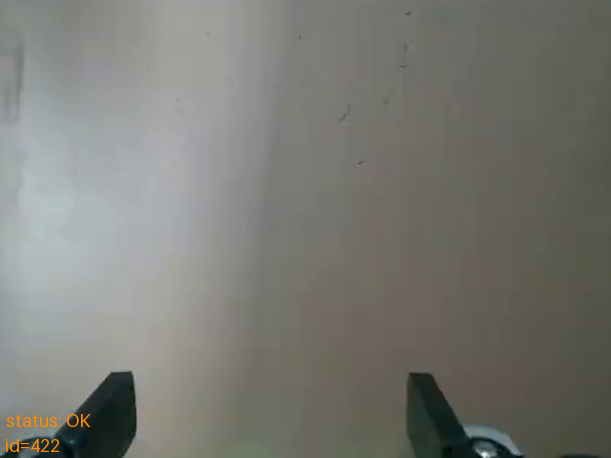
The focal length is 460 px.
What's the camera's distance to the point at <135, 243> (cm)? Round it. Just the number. 58
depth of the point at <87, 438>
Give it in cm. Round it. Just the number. 11
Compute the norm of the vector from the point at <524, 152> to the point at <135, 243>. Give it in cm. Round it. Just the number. 48
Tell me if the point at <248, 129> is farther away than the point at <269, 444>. no
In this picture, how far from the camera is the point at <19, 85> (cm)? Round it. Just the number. 52
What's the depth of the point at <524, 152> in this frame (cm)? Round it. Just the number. 54
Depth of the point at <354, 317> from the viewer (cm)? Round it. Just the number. 60
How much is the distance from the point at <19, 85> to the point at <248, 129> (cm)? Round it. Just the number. 27
